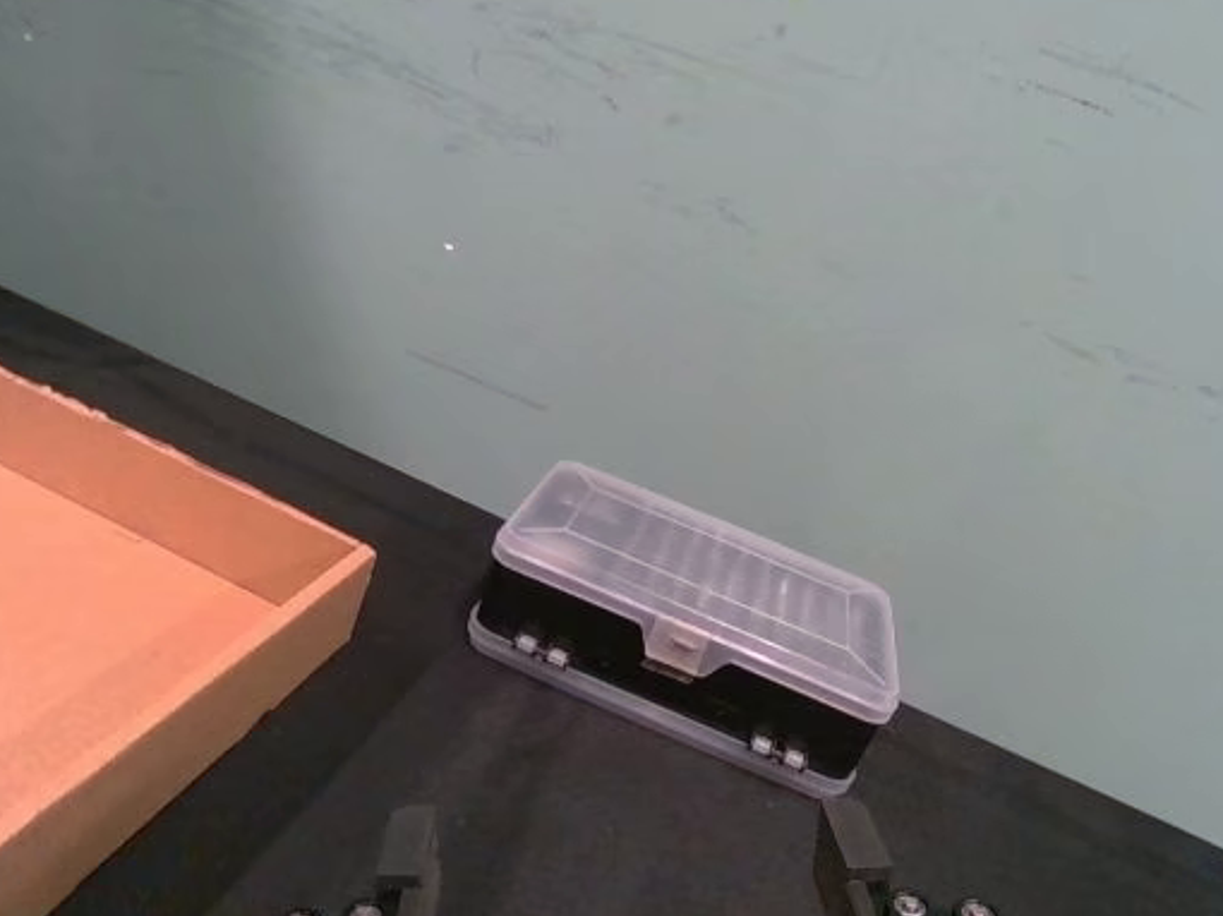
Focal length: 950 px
approx. length of the box at (631, 598): 15.1 centimetres
estimated depth of the box at (631, 598): 33.5 centimetres
